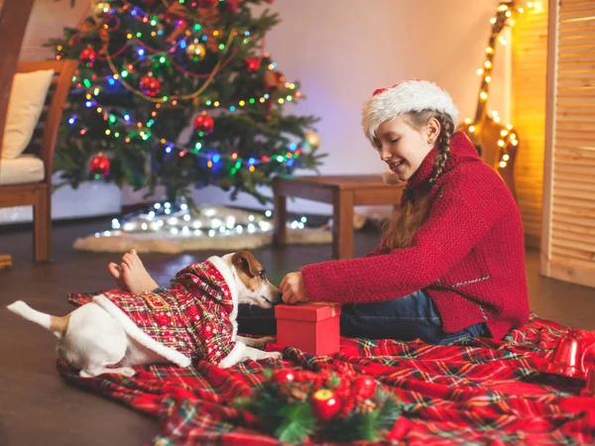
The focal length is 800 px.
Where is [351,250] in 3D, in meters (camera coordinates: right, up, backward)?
(0.28, -0.14, -4.14)

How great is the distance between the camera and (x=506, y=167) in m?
4.81

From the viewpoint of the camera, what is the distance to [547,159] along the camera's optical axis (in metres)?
3.87

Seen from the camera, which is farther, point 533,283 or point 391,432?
point 533,283

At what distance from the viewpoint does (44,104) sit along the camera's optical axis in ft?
15.5

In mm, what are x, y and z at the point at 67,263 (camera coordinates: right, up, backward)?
(-1211, -212, -4215)

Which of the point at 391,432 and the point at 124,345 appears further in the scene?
the point at 124,345

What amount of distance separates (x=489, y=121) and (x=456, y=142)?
2563mm

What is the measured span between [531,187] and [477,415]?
3.40 m

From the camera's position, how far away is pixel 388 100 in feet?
7.63

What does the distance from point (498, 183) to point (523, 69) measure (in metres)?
2.99

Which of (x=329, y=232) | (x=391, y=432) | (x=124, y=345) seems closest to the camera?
(x=391, y=432)

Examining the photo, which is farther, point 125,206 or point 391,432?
point 125,206

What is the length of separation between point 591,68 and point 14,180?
2.86m

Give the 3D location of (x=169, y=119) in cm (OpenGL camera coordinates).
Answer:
(-86, 70, -537)

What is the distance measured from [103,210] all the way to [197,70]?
4.82ft

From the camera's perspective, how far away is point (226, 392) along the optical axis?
1949 millimetres

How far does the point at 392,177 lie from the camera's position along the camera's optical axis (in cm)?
261

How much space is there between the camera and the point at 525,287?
2.45 m

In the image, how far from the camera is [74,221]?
591cm

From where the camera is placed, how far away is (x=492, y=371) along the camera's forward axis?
83.9 inches

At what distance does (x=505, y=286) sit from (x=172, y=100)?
3.33 metres

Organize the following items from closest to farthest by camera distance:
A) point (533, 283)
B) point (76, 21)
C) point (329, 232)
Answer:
point (533, 283) → point (329, 232) → point (76, 21)
